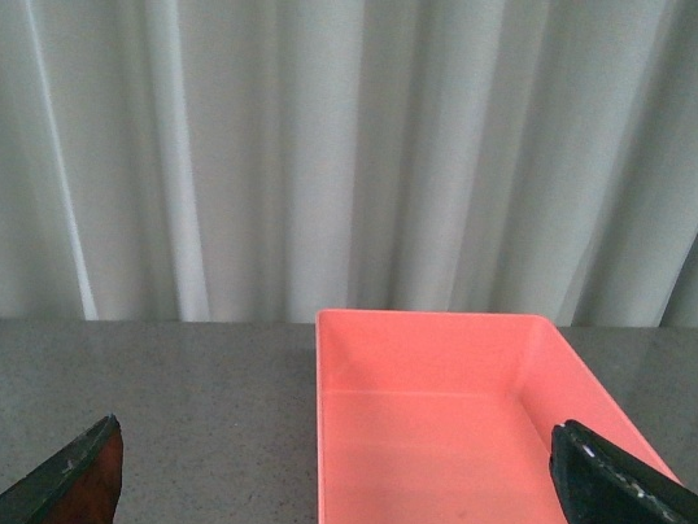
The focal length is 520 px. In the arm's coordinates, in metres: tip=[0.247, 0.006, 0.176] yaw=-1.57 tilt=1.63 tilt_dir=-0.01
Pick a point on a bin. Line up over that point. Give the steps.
Bin: at (454, 454)
Going straight down, the gripper lands: below the picture
Error right in the picture ≈ 0.149 m
Error up in the picture ≈ 0.300 m
Picture right, in the arm's axes = (cos(yaw), sin(yaw)) = (cos(-1.57), sin(-1.57)) = (0.001, -1.000)
Picture up, in the arm's axes = (-sin(yaw), cos(yaw)) = (1.000, 0.001)
Move = error right * picture right + error up * picture up = 0.149 * (0.001, -1.000) + 0.300 * (1.000, 0.001) = (0.300, -0.149) m
Goal = tip + move = (0.247, 0.006) + (0.300, -0.149) = (0.547, -0.143) m
Distance to move = sqrt(0.300^2 + (-0.149)^2) = 0.335 m
Already lined up (within 0.02 m)? 0.335 >= 0.02, so no
